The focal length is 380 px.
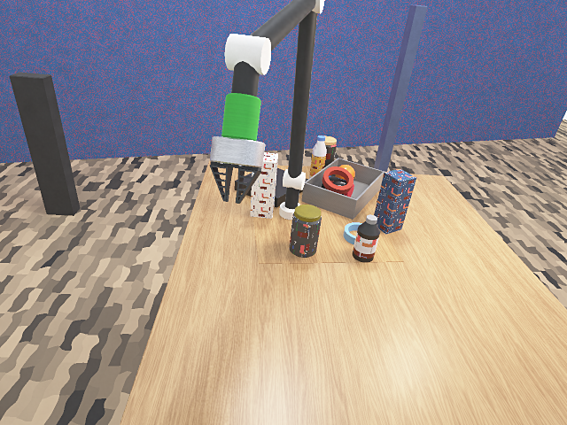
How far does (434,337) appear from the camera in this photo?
2.861 feet

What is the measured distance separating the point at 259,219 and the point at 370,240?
379mm

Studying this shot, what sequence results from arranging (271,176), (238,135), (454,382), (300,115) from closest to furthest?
(238,135) < (454,382) < (300,115) < (271,176)

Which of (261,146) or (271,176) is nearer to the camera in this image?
(261,146)

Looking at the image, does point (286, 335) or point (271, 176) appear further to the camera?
point (271, 176)

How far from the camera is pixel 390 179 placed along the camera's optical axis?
116.8 centimetres

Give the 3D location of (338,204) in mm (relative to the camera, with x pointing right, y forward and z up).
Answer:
(189, 1300, 26)

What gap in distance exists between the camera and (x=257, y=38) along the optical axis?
2.015ft

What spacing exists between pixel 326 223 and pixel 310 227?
23.9 centimetres

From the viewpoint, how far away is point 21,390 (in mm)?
1437

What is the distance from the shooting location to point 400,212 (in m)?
1.210

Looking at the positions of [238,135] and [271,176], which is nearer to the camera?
[238,135]

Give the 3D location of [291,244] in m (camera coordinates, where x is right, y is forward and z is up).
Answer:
(0.022, 1.087, -0.092)

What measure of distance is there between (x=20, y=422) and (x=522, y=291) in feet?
5.540

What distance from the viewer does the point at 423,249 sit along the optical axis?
1179 millimetres

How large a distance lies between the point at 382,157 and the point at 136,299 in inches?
73.55

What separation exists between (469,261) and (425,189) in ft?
1.556

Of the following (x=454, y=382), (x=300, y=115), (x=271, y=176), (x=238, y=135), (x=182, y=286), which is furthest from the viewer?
(x=271, y=176)

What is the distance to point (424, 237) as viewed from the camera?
4.060 feet

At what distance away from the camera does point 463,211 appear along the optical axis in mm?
1420

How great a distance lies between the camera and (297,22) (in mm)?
789

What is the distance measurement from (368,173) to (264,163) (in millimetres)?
537

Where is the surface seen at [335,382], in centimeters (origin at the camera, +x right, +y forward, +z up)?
(10.2, 75.1, -33.5)
